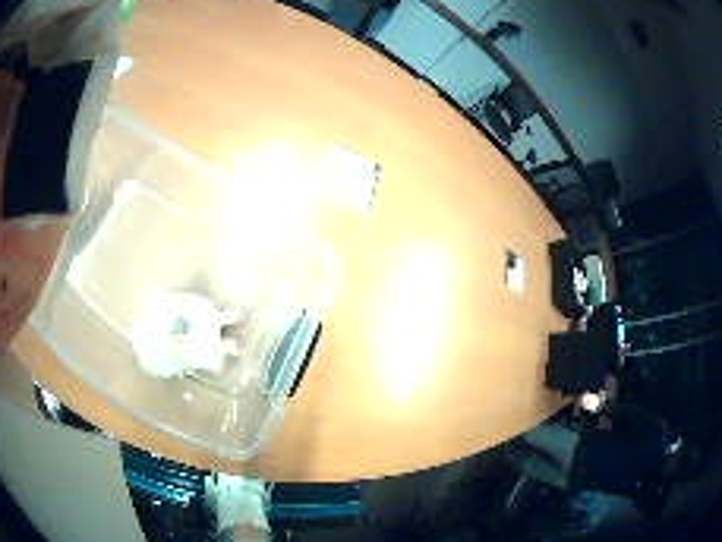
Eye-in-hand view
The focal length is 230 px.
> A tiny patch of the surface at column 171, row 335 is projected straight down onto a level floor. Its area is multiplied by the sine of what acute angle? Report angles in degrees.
81
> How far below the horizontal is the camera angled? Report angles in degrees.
60
